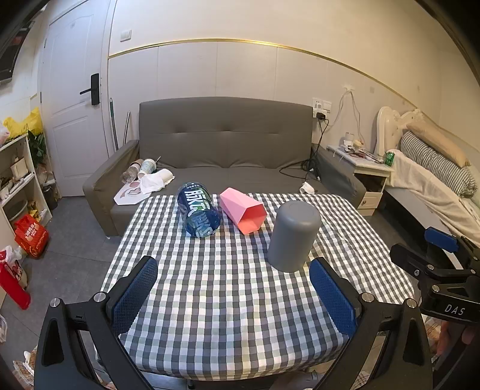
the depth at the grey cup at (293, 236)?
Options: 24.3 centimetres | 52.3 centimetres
24.3 centimetres

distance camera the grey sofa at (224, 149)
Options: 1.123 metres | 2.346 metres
1.123 metres

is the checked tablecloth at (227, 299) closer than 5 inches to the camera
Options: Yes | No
No

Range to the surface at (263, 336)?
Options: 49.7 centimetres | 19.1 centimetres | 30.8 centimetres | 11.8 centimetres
19.1 centimetres

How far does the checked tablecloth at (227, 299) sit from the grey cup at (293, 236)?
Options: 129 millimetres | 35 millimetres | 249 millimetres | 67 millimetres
129 millimetres

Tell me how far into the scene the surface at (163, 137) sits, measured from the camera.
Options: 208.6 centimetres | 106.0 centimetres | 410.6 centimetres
106.0 centimetres

